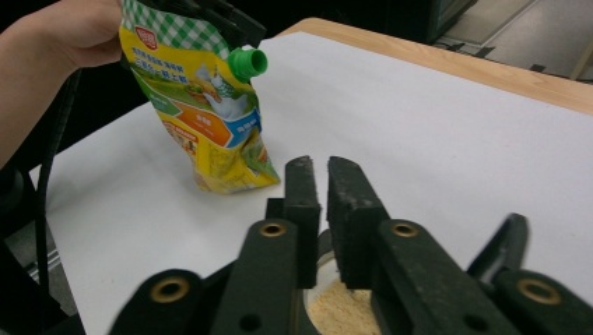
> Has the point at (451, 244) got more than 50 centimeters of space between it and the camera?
no
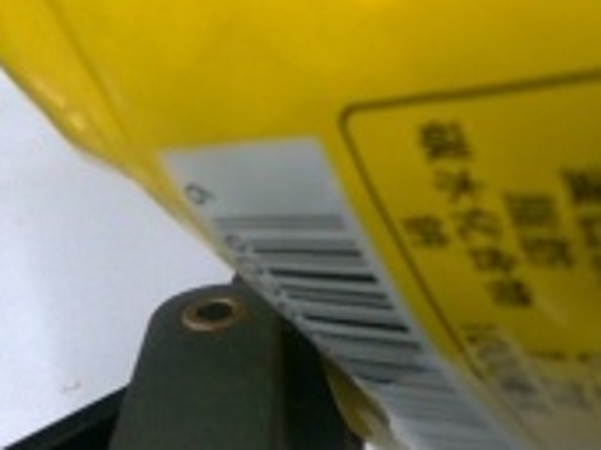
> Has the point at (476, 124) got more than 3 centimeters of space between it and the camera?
yes
